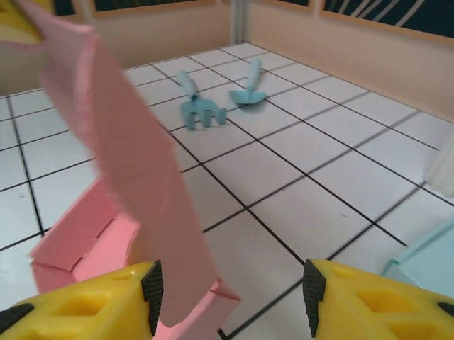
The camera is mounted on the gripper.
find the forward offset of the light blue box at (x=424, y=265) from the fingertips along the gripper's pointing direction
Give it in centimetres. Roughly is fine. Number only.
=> 10
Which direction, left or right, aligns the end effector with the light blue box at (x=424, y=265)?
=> right
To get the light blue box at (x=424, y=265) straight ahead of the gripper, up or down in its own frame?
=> down
